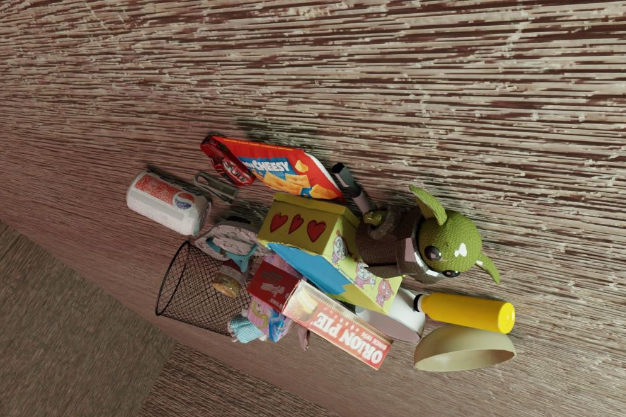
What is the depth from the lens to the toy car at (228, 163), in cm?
79.7
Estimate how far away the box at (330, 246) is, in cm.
81.7
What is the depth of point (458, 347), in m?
0.887
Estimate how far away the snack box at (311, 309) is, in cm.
92.7
